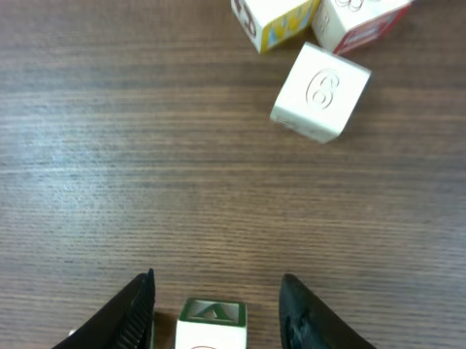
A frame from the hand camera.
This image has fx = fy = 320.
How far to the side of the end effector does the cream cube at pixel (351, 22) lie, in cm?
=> Seen from the wrist camera, the cream cube at pixel (351, 22) is offset from the fingertips by 5.7cm to the right.
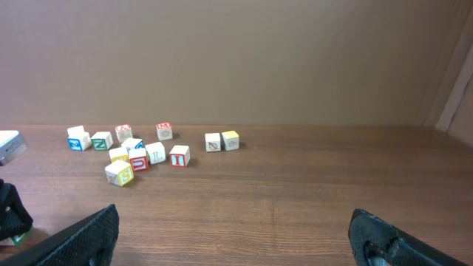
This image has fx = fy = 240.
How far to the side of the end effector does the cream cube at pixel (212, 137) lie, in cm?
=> Seen from the wrist camera, the cream cube at pixel (212, 137) is offset from the fingertips by 4.8cm to the left.
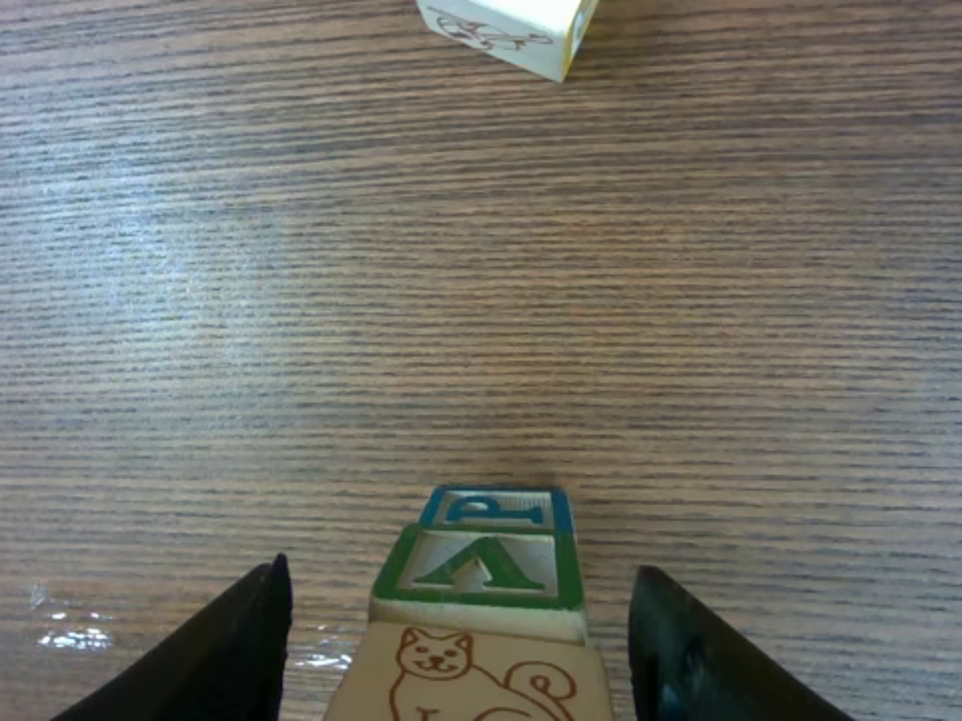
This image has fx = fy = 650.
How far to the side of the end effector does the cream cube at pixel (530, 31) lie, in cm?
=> Seen from the wrist camera, the cream cube at pixel (530, 31) is offset from the fingertips by 1.2cm to the right.
